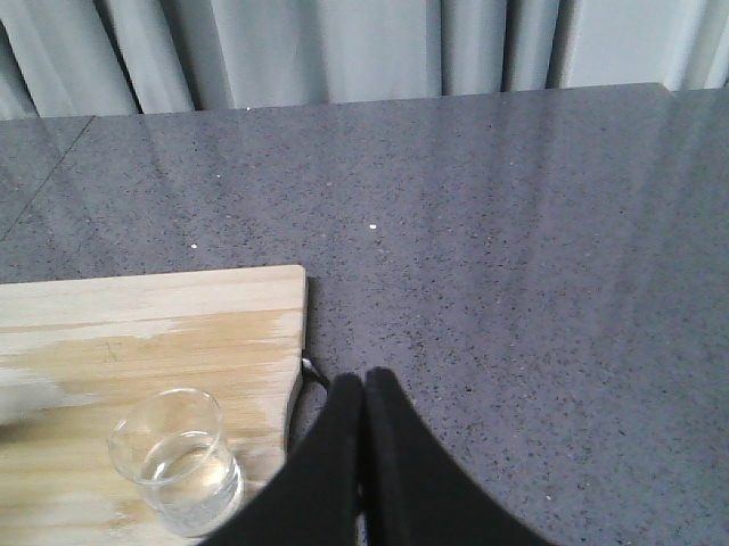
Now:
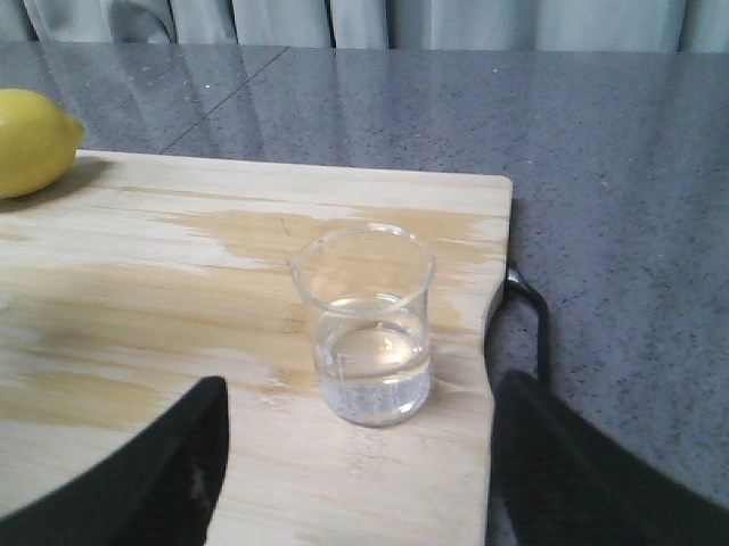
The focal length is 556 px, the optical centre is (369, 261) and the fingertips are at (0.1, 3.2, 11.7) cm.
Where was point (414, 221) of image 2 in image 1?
[225, 325]
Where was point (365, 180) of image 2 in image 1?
[179, 286]
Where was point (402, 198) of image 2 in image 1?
[214, 302]
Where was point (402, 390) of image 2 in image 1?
[220, 503]
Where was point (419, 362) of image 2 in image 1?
[230, 479]
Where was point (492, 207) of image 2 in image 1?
[289, 300]
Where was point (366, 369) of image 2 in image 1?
[190, 496]
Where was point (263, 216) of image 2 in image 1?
[90, 343]
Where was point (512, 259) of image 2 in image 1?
[310, 343]
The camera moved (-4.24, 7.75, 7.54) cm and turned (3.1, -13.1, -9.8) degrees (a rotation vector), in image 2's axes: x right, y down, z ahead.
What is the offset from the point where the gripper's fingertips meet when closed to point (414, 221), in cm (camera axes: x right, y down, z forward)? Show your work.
Same point in image 1: (225, 325)
Lens distortion: small
With the camera's turn undone = (225, 325) rotated by (-3.1, 13.1, 9.8) degrees = (343, 339)
Shift in y = 339 − 221 = 118 px
Pixels from centre = 339 − 261 = 78 px
Depth = (focal length × move down − pixels from centre × move ahead) ÷ shift = (556 × 7.75 − 78 × 7.54) ÷ 118 = (4309 − 588.12) ÷ 118 = 3720.88 ÷ 118 = 31.5 cm
Right of the camera = (x − centre x) × depth ÷ focal length = (414 − 369) × 31.5 ÷ 556 = 2.5 cm
Down from the camera = (y − centre y) × depth ÷ focal length = (221 − 261) × 31.5 ÷ 556 = -2.3 cm
From the fingertips = (right, down, depth) − fingertips = (2.5, -2.3, 31.5) − (0.1, 3.2, 11.7) = (2.4, -5.5, 19.8) cm
Is that point where the fingertips would close? no
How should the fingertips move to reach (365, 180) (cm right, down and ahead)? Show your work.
Same point in image 1: (179, 286)
Lens distortion: small
With the camera's turn undone = (179, 286) rotated by (-3.1, 13.1, 9.8) degrees = (308, 294)
Shift in y = 294 − 180 = 114 px
Pixels from centre = 294 − 261 = 33 px
Depth = (focal length × move down − pixels from centre × move ahead) ÷ shift = (556 × 7.75 − 33 × 7.54) ÷ 114 = (4309 − 248.82) ÷ 114 = 4060.18 ÷ 114 = 35.6 cm
Right of the camera = (x − centre x) × depth ÷ focal length = (365 − 369) × 35.6 ÷ 556 = -0.3 cm
Down from the camera = (y − centre y) × depth ÷ focal length = (180 − 261) × 35.6 ÷ 556 = -5.2 cm
From the fingertips = (right, down, depth) − fingertips = (-0.3, -5.2, 35.6) − (0.1, 3.2, 11.7) = (-0.4, -8.4, 23.9) cm
Is that point where the fingertips would close? no
